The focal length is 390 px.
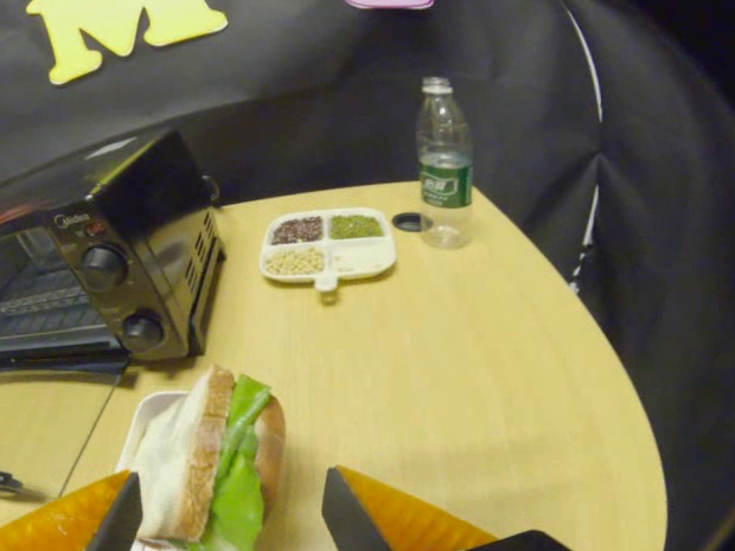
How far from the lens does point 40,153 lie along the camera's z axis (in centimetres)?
50.2

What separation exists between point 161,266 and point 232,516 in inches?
8.98

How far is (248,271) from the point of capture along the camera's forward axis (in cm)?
44.2

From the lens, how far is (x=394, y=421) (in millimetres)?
269

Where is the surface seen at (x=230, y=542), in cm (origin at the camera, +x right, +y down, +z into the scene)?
(-4.6, 12.5, 11.4)

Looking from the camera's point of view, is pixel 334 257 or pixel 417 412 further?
pixel 334 257

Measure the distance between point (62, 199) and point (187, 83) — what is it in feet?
1.463

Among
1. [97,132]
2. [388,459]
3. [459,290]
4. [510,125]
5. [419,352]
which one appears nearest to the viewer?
[388,459]

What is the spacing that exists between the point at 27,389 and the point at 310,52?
27.24 inches

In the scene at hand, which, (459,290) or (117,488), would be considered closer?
(117,488)

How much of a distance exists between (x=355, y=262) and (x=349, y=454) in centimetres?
24.2

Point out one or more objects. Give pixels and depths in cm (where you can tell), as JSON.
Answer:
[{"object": "sandwich", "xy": [215, 465], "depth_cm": 13.4}, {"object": "open oven", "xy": [55, 261]}, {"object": "desk", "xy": [471, 370], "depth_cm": 30.9}]

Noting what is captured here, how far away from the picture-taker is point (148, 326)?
26.6cm

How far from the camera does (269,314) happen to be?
375 millimetres

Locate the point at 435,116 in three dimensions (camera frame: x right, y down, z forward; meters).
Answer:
(0.087, -0.188, 0.368)

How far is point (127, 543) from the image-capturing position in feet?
0.255

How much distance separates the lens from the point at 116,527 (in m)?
0.074

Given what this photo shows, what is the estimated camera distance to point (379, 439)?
25.7 centimetres
